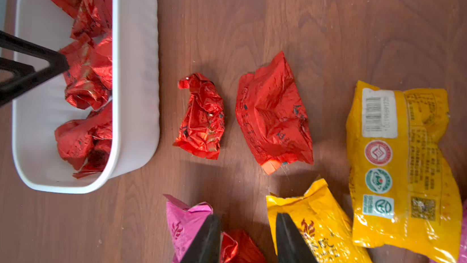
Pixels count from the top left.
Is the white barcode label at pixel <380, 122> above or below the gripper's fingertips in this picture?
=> above
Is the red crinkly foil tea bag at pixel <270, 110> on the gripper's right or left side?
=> right
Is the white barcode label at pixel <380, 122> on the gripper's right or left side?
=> right
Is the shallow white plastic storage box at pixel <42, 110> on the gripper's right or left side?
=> left
